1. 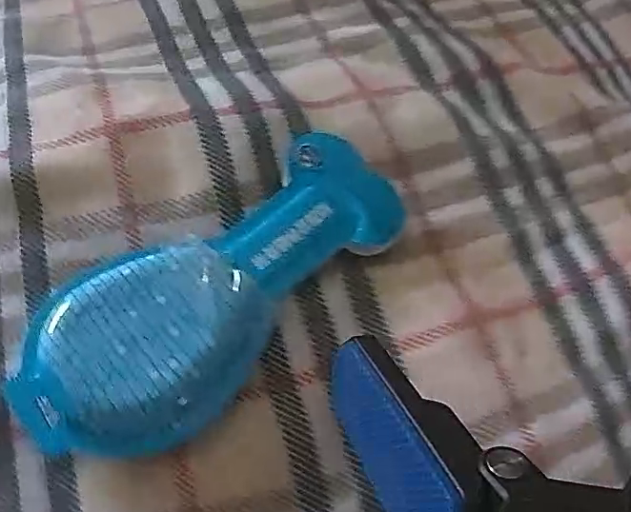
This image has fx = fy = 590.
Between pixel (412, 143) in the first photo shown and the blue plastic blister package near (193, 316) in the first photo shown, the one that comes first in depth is the blue plastic blister package near (193, 316) in the first photo shown.
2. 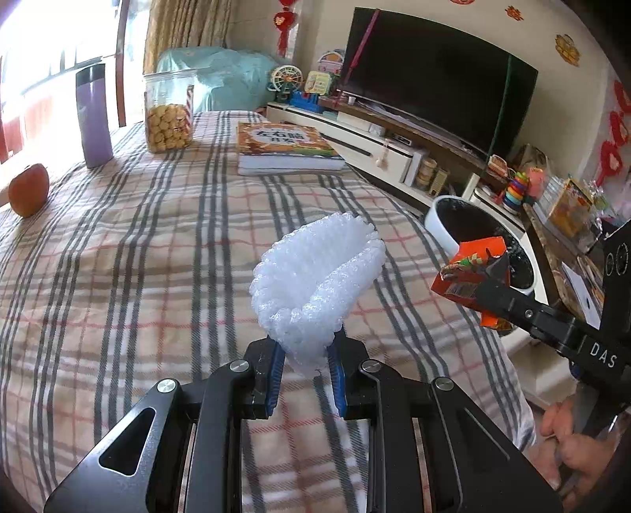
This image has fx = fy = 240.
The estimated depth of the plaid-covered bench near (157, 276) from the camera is 17.6 centimeters.
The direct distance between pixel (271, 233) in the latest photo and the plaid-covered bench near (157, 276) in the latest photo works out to 11.3 centimeters.
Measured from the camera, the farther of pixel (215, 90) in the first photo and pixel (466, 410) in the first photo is pixel (215, 90) in the first photo.
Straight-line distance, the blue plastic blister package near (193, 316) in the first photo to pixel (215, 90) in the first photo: 7.8 centimeters.
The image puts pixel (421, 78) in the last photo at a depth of 101.6 centimeters.
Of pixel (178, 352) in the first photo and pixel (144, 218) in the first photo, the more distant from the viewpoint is pixel (144, 218) in the first photo.
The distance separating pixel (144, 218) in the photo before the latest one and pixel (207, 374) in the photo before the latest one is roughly 4.8 centimeters.
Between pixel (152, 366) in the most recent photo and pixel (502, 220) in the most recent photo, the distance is 148.5 centimeters.
